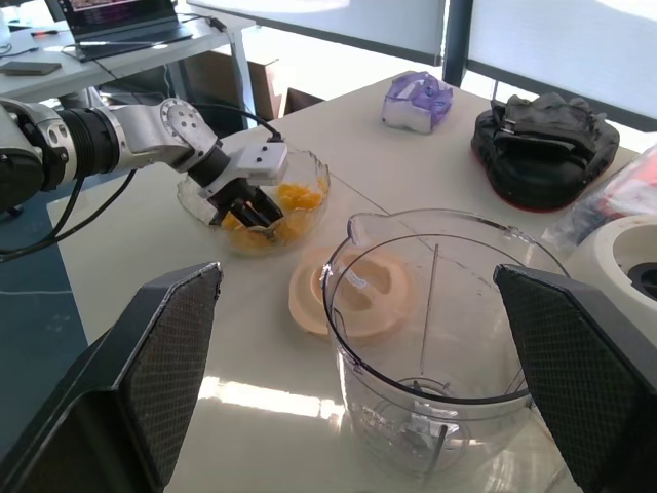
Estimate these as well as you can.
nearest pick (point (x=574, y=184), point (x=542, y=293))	Point (x=542, y=293)
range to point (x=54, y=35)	52.3 inches
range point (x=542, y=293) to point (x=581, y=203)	17.8 inches
